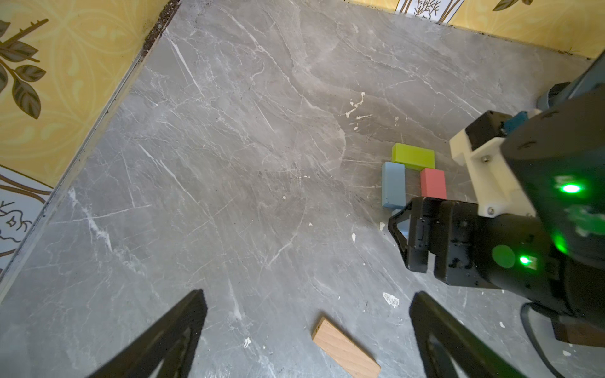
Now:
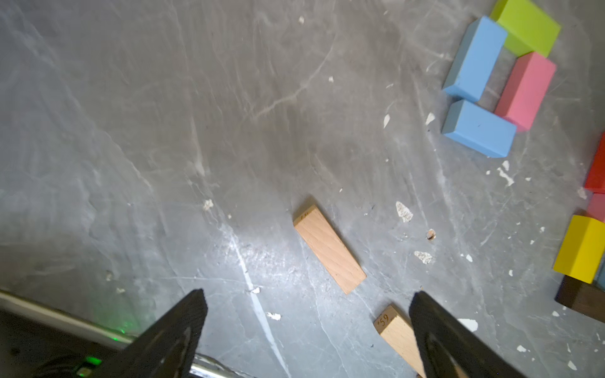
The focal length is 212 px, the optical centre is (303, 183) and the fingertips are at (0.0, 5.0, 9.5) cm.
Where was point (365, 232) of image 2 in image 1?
[369, 327]
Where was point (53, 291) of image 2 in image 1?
out of view
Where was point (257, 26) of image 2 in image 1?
[259, 210]
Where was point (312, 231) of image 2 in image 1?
[327, 339]
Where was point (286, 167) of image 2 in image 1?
[296, 293]
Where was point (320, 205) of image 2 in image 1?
[328, 315]
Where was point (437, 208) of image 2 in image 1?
[415, 288]
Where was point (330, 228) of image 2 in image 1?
[339, 333]
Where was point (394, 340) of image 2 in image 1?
out of view
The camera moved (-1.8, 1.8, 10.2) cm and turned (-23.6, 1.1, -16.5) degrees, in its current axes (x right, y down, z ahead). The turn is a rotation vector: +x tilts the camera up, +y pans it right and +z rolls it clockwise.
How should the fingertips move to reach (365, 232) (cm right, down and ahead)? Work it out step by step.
Match in image 1: (369, 327)
Lens distortion: small, but non-square pixels can throw off triangulation
Depth ≈ 19.9 cm
Right of the camera ≈ 5.8 cm
Down from the camera ≈ 4.4 cm
Offset = (right, down, depth) − fingertips = (5.8, 4.4, 19.9) − (0.0, 5.0, 9.5) = (5.8, -0.6, 10.4) cm
Between the fingers? no
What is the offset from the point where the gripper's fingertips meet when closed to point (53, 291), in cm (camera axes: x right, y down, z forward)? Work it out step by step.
Match in image 1: out of view, so can't triangulate
Depth ≈ 16.7 cm
Right of the camera ≈ -19.8 cm
Down from the camera ≈ 8.0 cm
Offset = (right, down, depth) − fingertips = (-19.8, 8.0, 16.7) − (0.0, 5.0, 9.5) = (-19.8, 3.0, 7.2) cm
Between the fingers? no
